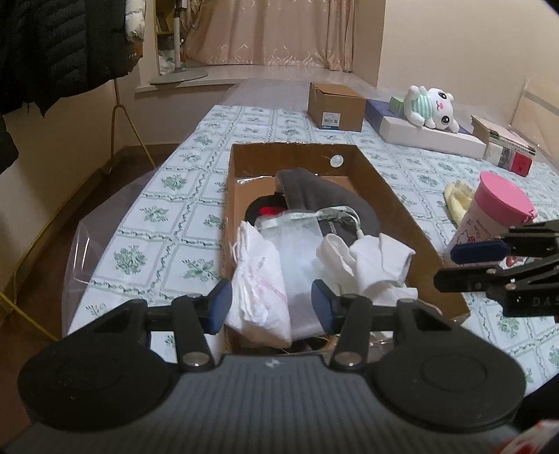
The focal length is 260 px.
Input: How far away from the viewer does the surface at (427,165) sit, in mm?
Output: ~551 mm
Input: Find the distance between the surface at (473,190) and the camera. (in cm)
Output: ~36.6 cm
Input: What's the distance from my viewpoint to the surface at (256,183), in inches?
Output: ~17.1 in
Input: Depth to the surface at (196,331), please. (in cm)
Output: ~7.5 cm
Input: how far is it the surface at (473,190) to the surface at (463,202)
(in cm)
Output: ~3.0 cm
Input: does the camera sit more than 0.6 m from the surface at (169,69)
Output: yes
